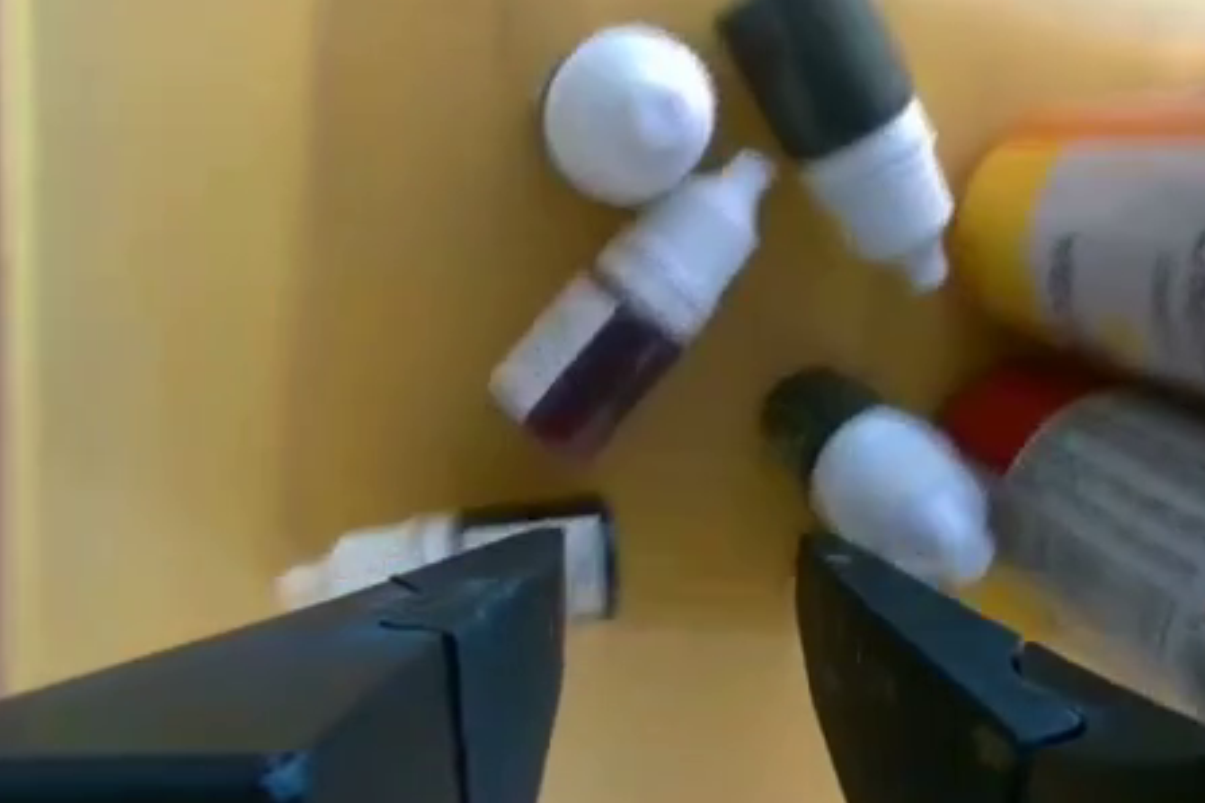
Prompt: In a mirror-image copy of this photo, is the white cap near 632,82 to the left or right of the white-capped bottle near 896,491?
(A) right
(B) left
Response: A

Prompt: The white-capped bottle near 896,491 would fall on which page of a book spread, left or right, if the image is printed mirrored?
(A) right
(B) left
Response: B

